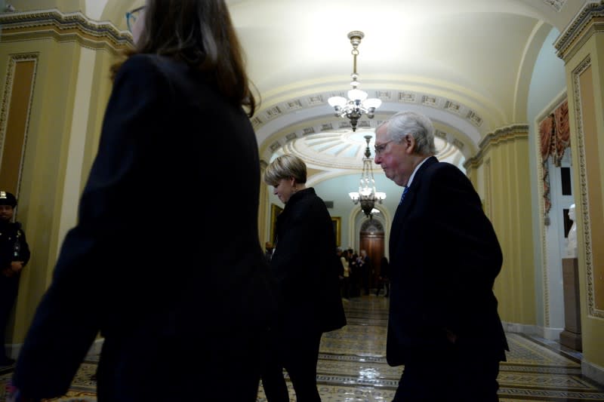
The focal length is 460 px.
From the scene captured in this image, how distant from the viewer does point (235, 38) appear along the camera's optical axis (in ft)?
3.33

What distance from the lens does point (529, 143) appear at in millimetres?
7980

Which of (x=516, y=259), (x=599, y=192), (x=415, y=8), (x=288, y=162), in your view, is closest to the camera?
(x=288, y=162)

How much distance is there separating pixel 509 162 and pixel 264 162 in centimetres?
510

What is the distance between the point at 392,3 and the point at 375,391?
4.98 meters

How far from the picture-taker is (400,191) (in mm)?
18562

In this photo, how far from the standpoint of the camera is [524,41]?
22.8 feet

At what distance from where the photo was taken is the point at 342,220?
18.6 m

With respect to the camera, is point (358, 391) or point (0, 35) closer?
point (358, 391)

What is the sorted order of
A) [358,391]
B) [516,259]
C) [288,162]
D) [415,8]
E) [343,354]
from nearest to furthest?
1. [288,162]
2. [358,391]
3. [343,354]
4. [415,8]
5. [516,259]

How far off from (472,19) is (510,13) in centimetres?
51

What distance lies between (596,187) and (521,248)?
11.6ft

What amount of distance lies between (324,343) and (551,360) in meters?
2.68

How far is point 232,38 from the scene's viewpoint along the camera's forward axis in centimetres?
100

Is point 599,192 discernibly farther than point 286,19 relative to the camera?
No

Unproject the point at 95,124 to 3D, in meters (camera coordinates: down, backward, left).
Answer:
(-0.77, -4.64, 2.08)

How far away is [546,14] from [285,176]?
15.2ft

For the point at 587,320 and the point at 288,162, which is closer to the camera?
the point at 288,162

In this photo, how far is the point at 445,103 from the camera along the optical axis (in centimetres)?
907

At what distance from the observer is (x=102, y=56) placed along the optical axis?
4.75 metres

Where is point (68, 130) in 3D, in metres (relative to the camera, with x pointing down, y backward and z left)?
(-0.69, -4.52, 2.29)

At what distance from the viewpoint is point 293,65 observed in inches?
319

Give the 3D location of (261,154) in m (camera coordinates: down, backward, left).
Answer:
(-1.08, -10.77, 0.94)
